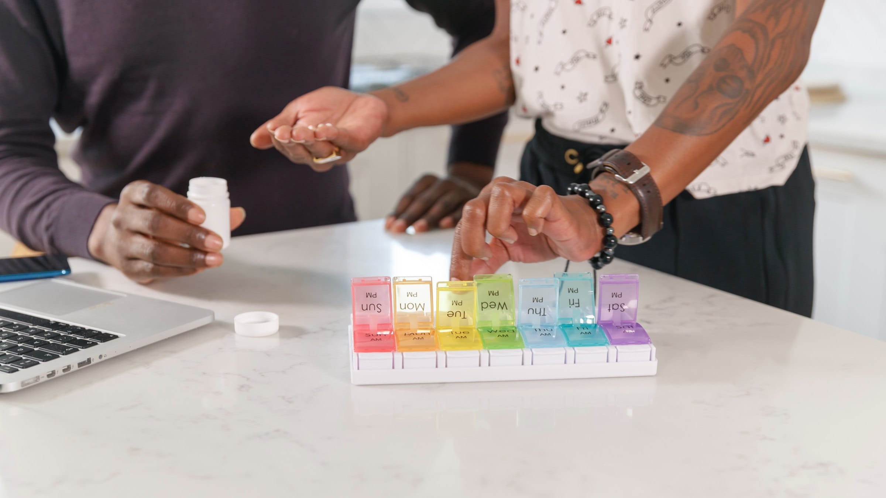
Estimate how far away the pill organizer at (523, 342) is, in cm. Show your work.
Edge pixels: (351, 342), (648, 334)
Actual size ≈ 28.7 cm
Size in the image = sqrt((648 - 351)^2 + (342 - 334)^2) = 297 px
Focal length ≈ 750 px
Depth = focal length * actual size / size in the image = 750 * 28.7 / 297 = 72.5 cm
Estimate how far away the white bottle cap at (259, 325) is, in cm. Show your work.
Edge pixels: (234, 323), (279, 323)
Actual size ≈ 4.8 cm
Size in the image = 279 - 234 = 45 px
Depth = focal length * actual size / size in the image = 750 * 4.8 / 45 = 80.0 cm
